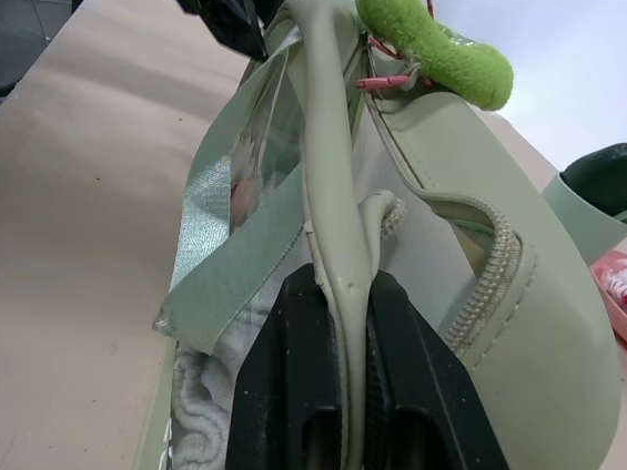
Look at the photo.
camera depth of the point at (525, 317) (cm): 8
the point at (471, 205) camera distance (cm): 10
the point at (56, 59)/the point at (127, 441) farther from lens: point at (56, 59)
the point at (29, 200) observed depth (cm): 25
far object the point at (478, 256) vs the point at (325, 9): point at (325, 9)
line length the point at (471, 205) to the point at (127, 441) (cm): 16
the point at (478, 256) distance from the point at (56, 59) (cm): 42
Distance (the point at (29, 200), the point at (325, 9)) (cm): 21
